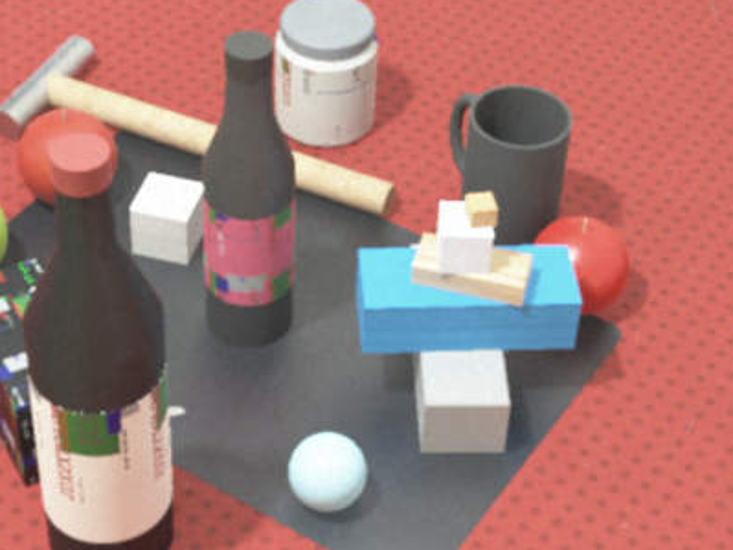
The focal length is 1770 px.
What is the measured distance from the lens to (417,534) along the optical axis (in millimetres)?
1094

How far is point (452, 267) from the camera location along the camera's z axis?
3.638ft

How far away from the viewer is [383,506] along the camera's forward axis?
110.9 centimetres

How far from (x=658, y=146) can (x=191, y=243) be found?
14.99 inches

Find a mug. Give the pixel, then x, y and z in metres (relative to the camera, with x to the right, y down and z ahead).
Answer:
(513, 168), at (0.100, -0.073, 1.206)

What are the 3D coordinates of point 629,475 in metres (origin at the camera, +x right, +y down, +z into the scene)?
(0.167, 0.128, 1.137)

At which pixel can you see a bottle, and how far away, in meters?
[248, 203], 1.115 meters

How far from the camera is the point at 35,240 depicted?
127.3cm

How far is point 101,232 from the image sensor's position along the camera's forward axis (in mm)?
900

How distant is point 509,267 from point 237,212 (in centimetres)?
17.5

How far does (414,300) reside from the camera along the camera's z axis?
3.670ft

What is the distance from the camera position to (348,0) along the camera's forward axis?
1.34 meters

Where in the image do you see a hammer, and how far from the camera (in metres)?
(162, 126), 1.340 metres

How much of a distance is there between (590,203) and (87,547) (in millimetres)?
491

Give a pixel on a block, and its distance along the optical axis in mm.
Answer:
(168, 219), 1236 mm

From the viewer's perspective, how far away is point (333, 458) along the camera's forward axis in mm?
1075

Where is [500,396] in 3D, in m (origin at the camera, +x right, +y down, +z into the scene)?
(0.084, 0.076, 1.118)
